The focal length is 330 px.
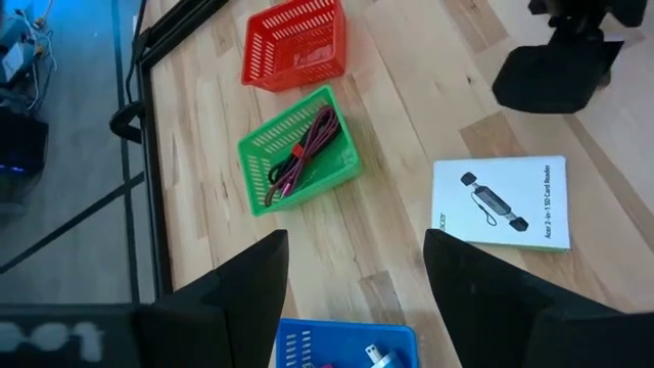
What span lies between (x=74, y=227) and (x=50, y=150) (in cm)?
92.8

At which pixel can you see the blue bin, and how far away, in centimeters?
(342,342), 37.3 centimeters

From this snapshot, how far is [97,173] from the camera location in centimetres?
242.0

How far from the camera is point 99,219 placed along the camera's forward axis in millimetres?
2281

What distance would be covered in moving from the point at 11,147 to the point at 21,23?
1.875 meters

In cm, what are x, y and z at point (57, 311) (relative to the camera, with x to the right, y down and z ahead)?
(-2.9, 1.3, 3.5)

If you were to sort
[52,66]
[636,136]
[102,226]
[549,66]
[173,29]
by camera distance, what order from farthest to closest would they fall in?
1. [52,66]
2. [102,226]
3. [173,29]
4. [636,136]
5. [549,66]

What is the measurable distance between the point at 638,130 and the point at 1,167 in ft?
12.234

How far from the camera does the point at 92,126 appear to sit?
2.598 metres

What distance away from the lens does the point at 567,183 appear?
1.009 feet

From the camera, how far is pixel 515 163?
1.049 ft

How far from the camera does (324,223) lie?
0.425 m

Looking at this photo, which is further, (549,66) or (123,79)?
(123,79)

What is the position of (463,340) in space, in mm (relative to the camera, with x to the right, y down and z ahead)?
(34, 39, 83)

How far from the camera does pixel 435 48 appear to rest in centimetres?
40.0

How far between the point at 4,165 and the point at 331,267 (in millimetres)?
3429

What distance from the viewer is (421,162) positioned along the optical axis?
0.380 metres

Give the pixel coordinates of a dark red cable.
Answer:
(301, 153)

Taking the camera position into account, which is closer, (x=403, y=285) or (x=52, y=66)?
(x=403, y=285)
